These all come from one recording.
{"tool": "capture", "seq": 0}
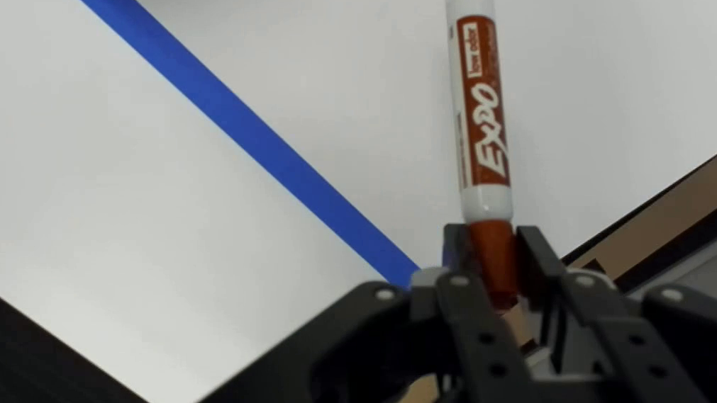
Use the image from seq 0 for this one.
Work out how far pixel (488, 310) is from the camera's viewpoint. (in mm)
110
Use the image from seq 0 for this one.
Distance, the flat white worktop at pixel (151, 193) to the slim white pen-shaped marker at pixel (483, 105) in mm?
253
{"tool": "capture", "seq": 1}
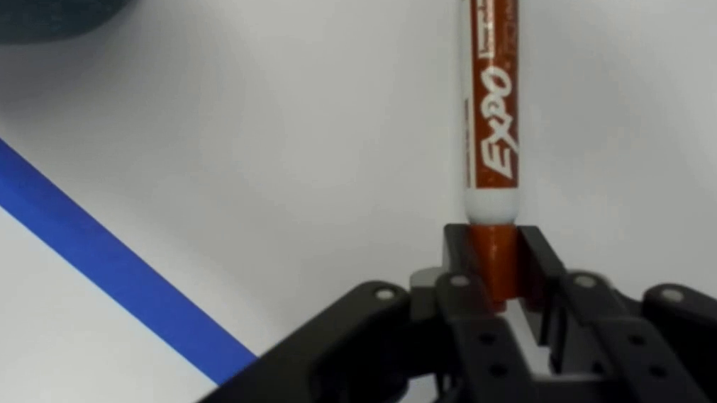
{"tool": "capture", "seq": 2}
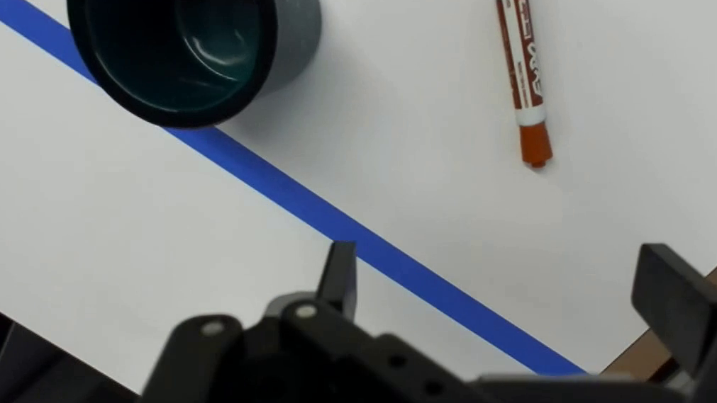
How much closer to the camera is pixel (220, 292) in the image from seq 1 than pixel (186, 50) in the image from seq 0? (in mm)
89
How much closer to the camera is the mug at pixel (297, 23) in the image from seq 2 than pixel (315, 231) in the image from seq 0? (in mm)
76
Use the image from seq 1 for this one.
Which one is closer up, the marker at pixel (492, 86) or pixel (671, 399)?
pixel (671, 399)
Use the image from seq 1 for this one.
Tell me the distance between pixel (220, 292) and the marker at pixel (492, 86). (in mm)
135
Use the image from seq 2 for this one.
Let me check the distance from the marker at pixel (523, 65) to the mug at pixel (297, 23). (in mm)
128
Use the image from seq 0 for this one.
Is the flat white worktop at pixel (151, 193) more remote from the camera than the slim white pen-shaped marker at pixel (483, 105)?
yes
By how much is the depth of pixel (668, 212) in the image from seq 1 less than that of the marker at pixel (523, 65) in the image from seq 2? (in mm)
108
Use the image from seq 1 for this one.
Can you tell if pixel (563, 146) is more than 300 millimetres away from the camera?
no
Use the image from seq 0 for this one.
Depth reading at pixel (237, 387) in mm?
93
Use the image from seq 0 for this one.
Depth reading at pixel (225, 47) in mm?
300
